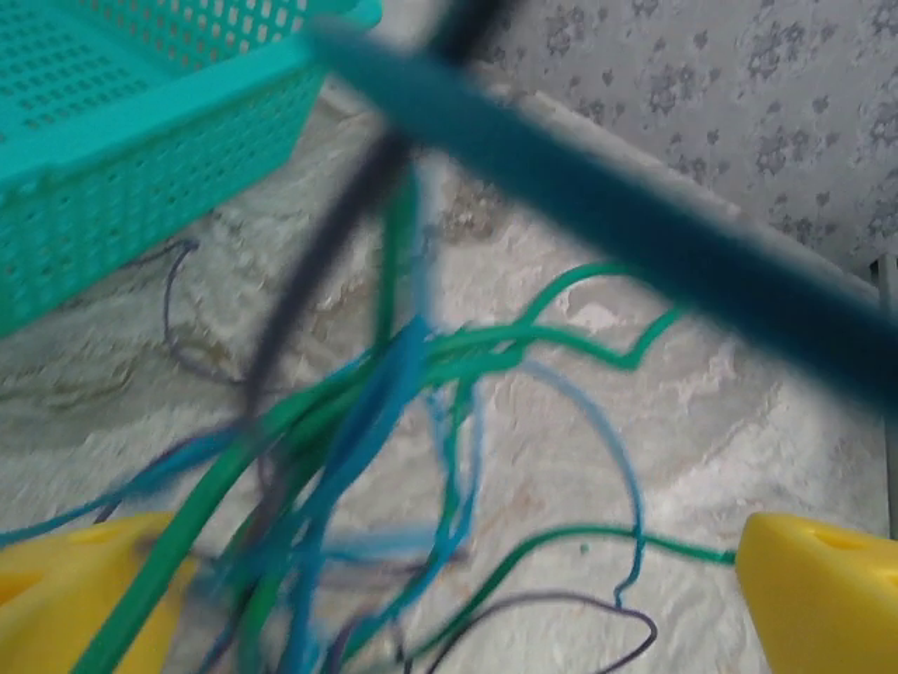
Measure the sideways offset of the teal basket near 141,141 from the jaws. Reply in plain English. The left-right offset of the teal basket near 141,141 with respect to the end effector is 10.6 cm to the left.
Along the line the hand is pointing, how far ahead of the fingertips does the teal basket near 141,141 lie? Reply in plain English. Along the gripper's pointing direction, the teal basket near 141,141 lies ahead of the fingertips by 11.9 cm.
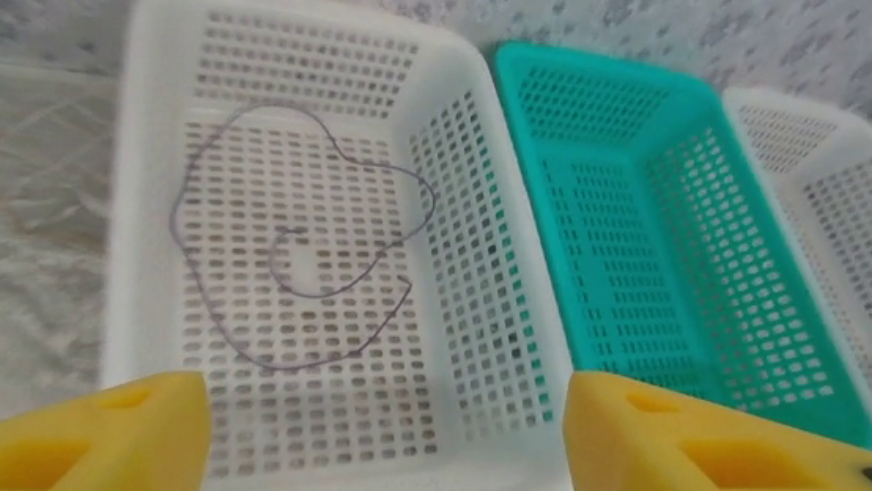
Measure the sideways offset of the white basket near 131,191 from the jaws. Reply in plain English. The left-right offset of the white basket near 131,191 with respect to the end effector is 13.5 cm to the left.
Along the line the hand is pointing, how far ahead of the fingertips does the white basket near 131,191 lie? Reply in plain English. Along the gripper's pointing direction, the white basket near 131,191 lies ahead of the fingertips by 22.2 cm.
